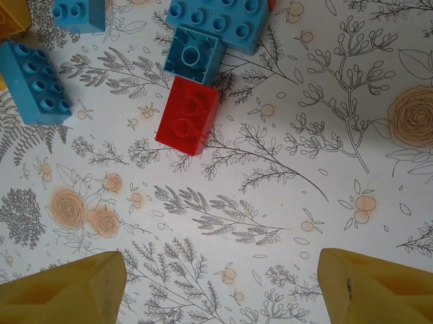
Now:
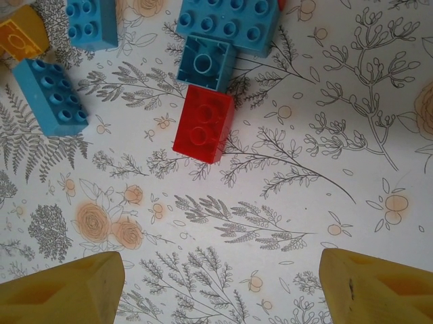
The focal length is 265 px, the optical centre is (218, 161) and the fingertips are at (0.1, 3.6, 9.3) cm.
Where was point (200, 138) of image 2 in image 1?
[183, 130]
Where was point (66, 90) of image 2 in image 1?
[50, 77]
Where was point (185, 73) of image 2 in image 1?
[172, 64]
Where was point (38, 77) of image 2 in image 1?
[21, 63]
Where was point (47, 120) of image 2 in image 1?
[28, 106]
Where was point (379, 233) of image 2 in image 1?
[348, 231]
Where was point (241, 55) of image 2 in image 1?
[228, 51]
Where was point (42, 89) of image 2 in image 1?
[25, 75]
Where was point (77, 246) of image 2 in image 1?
[50, 232]
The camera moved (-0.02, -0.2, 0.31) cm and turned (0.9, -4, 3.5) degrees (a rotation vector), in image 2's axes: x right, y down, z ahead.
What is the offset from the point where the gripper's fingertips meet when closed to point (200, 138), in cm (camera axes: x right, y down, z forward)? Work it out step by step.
In image 1: (183, 130)
Lens distortion: small
Without the rotation = (183, 130) rotated by (-0.9, 4, -3.5) degrees = (200, 136)
Disparity in y = 136 - 138 = -2 px, too small to triangulate
Depth: about 18.2 cm
Right of the camera = (x - centre x) * depth / focal length = (200 - 218) * 18.2 / 265 = -1.2 cm
Down from the camera = (y - centre y) * depth / focal length = (138 - 161) * 18.2 / 265 = -1.6 cm
Offset = (right, down, depth) - fingertips = (-1.2, -1.6, 18.2) - (0.1, 3.6, 9.3) = (-1.3, -5.2, 8.9) cm
Between the fingers? no
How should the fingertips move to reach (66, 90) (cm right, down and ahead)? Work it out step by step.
In image 1: (50, 77)
Lens distortion: small
Without the rotation = (50, 77) rotated by (-0.9, 4, -3.5) degrees = (71, 94)
Disparity in x = 71 - 66 = 5 px, too small to triangulate
Depth: about 23.2 cm
Right of the camera: about -13.5 cm
Down from the camera: about -6.4 cm
Offset = (right, down, depth) - fingertips = (-13.5, -6.4, 23.2) - (0.1, 3.6, 9.3) = (-13.6, -10.0, 13.9) cm
Between the fingers? no
